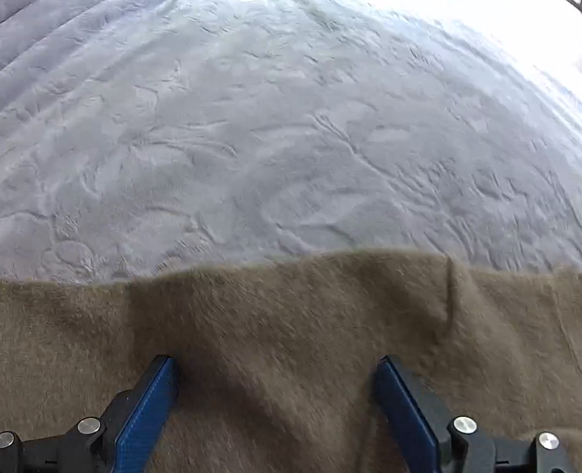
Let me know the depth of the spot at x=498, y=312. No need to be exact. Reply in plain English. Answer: From the lens, the spot at x=498, y=312 is about 12 cm away.
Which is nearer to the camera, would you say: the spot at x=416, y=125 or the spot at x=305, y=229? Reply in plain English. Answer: Looking at the spot at x=416, y=125 and the spot at x=305, y=229, what sits nearer the lens is the spot at x=305, y=229.
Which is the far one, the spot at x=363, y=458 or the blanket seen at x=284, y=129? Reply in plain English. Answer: In terms of distance to the camera, between the spot at x=363, y=458 and the blanket seen at x=284, y=129 the larger belongs to the blanket seen at x=284, y=129.
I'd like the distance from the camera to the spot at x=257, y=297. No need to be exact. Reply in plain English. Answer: The estimated depth of the spot at x=257, y=297 from the camera is 11 cm.
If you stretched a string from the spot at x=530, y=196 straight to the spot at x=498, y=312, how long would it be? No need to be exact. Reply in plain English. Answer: A string stretched from the spot at x=530, y=196 to the spot at x=498, y=312 would measure 11 cm.
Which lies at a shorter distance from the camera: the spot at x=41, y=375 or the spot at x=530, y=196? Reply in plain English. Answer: Out of the spot at x=41, y=375 and the spot at x=530, y=196, closest to the camera is the spot at x=41, y=375.
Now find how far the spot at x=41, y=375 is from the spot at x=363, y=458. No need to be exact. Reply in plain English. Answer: The vector from the spot at x=363, y=458 to the spot at x=41, y=375 has a length of 13 cm.
